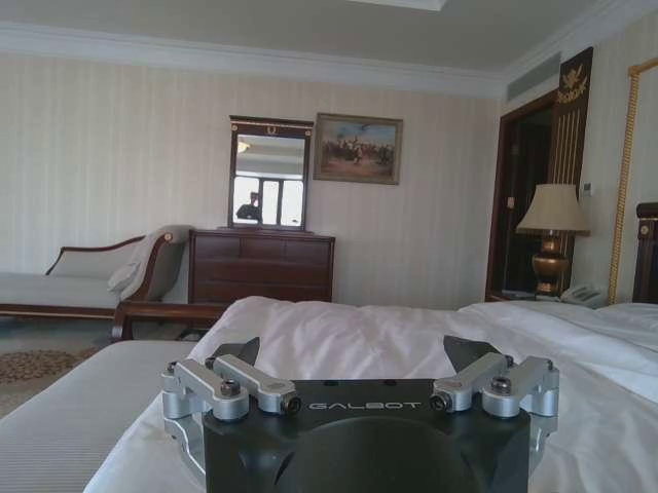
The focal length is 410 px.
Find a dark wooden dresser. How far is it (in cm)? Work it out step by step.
Position in the image: (236, 264)
Edge pixels: (189, 265), (333, 271)
Size in the image = sqrt((333 - 189)**2 + (271 - 265)**2) = 144 px
Physical size ~ 115.0 cm
Distance from the camera = focal length * physical size / size in the image = 410 * 115.0 / 144 = 327.4 cm
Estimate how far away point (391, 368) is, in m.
1.01
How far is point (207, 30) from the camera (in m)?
3.26
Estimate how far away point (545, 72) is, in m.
3.19
